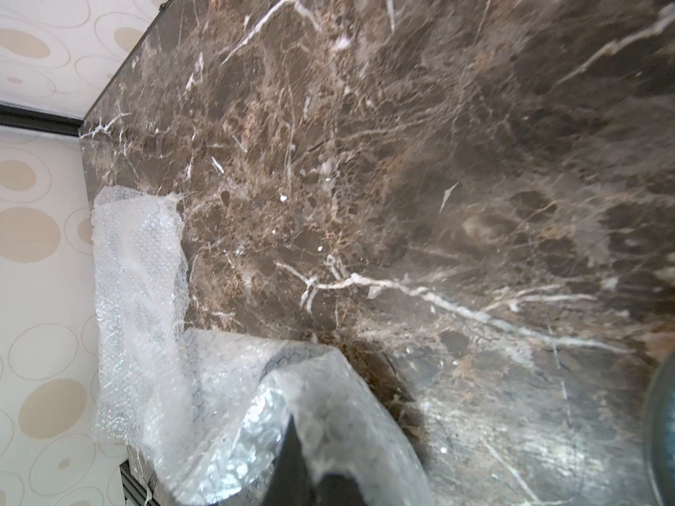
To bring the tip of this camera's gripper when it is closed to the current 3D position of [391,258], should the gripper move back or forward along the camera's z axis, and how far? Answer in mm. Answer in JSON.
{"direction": "forward", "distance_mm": 107}

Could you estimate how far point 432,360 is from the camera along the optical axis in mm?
194

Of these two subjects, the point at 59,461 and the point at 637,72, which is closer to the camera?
the point at 637,72

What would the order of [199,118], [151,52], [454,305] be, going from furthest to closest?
1. [151,52]
2. [199,118]
3. [454,305]

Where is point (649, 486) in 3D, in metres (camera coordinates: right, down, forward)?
(0.143, 0.101, 0.146)

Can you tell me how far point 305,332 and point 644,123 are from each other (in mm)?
232

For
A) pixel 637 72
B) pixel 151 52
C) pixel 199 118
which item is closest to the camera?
pixel 637 72

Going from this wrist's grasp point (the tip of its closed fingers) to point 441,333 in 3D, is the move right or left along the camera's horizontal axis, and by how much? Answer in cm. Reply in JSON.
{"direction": "right", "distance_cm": 7.4}

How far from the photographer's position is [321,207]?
9.03 inches

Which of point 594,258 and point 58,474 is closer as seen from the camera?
point 594,258

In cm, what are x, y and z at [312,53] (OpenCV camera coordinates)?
(-2.0, -14.4, 21.8)

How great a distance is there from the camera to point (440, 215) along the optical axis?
181 millimetres

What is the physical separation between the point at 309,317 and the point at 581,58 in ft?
0.727

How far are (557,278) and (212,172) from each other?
0.307 m

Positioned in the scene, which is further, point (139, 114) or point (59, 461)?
point (59, 461)

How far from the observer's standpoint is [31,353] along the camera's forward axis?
0.513 m

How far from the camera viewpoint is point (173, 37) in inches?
12.59

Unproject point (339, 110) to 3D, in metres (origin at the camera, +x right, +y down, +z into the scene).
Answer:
(0.001, -0.098, 0.211)

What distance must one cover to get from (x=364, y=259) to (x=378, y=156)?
6.9 centimetres

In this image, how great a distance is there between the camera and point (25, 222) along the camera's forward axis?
518 millimetres

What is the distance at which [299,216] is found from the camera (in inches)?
9.55

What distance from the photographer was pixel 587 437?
0.156 meters

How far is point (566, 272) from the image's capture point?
0.152m

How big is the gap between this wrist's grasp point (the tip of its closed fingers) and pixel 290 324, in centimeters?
17.1

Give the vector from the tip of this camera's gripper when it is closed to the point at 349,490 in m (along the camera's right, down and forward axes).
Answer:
(0.010, -0.004, -0.035)

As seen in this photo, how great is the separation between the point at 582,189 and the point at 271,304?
23.4cm

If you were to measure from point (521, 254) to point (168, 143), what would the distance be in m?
0.395
